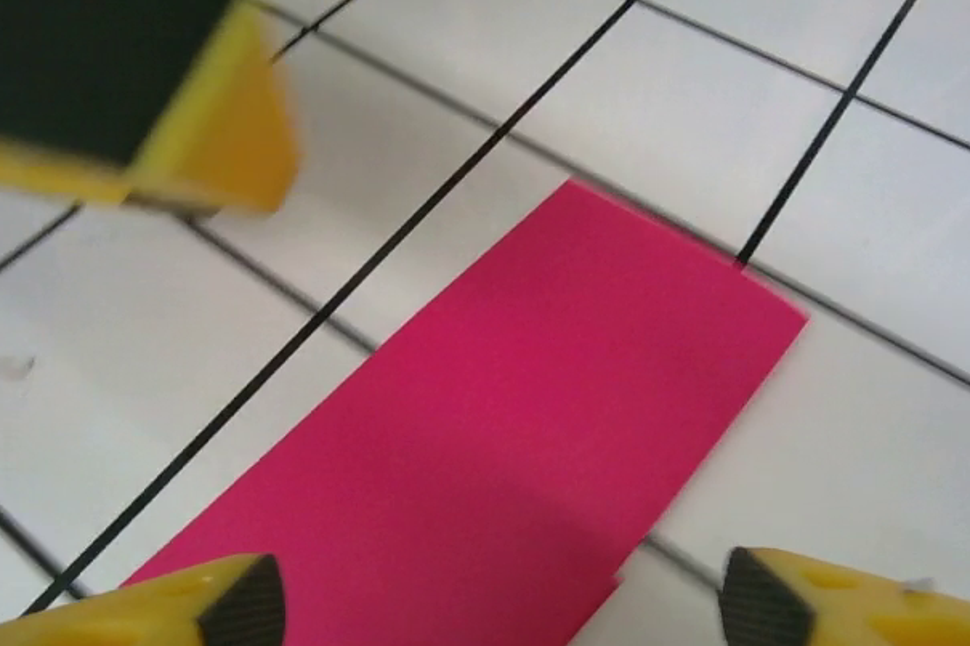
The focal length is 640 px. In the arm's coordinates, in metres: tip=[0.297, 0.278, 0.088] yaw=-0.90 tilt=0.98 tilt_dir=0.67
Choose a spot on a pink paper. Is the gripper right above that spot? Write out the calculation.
Pink paper: pixel (452, 510)
Going straight down, the gripper lands at: (503, 639)
Error right in the image ≈ -0.013 m
Error up in the image ≈ 0.033 m
Image right, in the arm's axes = (cos(yaw), sin(yaw)) = (cos(-0.90), sin(-0.90)) = (0.622, -0.783)
Image up, in the arm's axes = (-sin(yaw), cos(yaw)) = (0.783, 0.622)
Move = error right × image right + error up × image up = -0.013 × (0.622, -0.783) + 0.033 × (0.783, 0.622) = (0.018, 0.031) m
New position = tip + move = (0.297, 0.278) + (0.018, 0.031) = (0.315, 0.309) m
Distance to move = √(0.018² + 0.031²) = 0.036 m
Lined up (within 0.02 m)? 0.036 ≥ 0.02, so no
